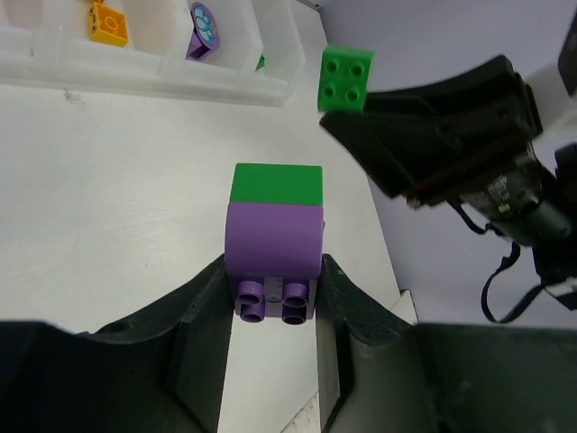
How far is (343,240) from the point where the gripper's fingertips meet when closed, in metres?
0.54

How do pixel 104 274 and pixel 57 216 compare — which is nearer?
pixel 57 216

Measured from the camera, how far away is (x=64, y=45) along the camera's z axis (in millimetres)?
294

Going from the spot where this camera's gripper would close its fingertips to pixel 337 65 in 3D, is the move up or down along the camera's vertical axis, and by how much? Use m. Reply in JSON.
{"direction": "up", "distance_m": 0.117}

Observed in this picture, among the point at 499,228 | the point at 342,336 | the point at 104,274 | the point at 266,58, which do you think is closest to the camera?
the point at 342,336

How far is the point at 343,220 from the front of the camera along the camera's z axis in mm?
697

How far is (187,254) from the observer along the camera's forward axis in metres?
0.40

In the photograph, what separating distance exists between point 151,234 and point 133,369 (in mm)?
339

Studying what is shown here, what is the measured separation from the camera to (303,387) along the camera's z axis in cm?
50.4

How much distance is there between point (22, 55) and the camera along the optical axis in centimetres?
27.9

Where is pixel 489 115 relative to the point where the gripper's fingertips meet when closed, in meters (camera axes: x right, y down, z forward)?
(0.128, -0.081, 0.060)

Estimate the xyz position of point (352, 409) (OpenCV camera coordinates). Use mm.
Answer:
(13, 35, 65)

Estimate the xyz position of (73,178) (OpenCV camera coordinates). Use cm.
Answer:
(-19.4, -4.0, 32.1)

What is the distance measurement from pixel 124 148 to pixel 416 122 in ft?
0.95

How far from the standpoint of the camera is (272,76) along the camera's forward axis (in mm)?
567

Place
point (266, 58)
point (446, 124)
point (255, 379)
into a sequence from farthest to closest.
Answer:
point (266, 58), point (255, 379), point (446, 124)

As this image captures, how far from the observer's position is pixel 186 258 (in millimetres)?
397

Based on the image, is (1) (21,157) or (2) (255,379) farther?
(2) (255,379)

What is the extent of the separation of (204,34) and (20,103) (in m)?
0.23

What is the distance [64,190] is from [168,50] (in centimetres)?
17.9

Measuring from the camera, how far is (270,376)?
18.04 inches

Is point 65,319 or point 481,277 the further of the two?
point 481,277

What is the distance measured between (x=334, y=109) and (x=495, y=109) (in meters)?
0.10

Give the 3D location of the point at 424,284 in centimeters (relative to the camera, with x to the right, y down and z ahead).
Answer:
(33.7, 15.2, 85.1)

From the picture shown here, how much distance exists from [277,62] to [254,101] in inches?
3.12

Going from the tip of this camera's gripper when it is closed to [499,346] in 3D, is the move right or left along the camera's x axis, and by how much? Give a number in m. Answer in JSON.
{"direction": "right", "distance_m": 0.025}

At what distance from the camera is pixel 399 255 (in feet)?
2.86
